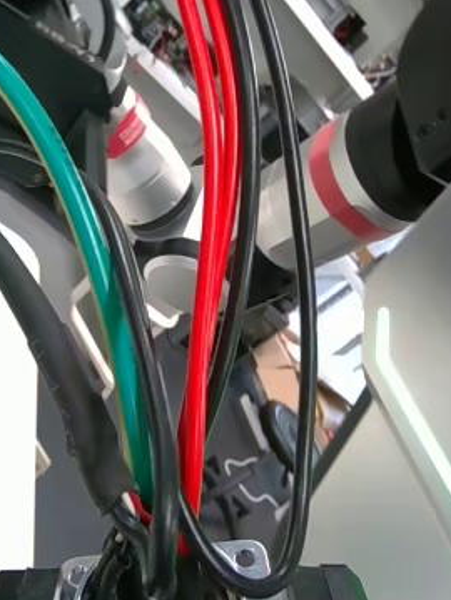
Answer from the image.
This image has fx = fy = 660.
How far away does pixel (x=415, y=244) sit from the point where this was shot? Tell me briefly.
26.4 cm from the camera.
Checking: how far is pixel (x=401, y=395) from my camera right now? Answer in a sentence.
I'd say 25.3 cm.
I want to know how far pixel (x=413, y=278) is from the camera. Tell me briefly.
Around 26.2 cm.
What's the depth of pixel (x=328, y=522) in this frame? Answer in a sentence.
Its depth is about 28.7 cm.
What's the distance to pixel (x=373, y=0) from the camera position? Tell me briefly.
Estimated at 239.4 cm.
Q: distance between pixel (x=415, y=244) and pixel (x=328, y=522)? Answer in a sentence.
My estimate is 12.4 cm.
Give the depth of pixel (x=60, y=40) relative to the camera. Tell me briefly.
Around 26.3 cm.
